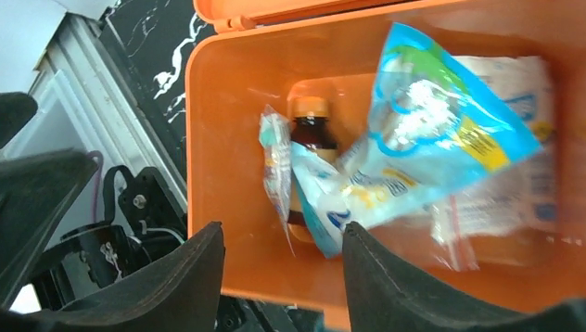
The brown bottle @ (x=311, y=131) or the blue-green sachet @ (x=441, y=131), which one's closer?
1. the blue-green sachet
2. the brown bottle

1

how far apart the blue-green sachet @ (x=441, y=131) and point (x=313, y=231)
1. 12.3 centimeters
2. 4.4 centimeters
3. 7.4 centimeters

1

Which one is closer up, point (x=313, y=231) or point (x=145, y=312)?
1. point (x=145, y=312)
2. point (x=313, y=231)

1

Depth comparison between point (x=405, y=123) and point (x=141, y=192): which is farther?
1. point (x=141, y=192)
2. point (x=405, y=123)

1

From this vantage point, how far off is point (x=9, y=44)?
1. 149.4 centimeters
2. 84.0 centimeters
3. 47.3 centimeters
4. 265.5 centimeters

3

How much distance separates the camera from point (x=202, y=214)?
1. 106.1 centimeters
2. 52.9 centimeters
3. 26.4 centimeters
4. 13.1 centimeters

3

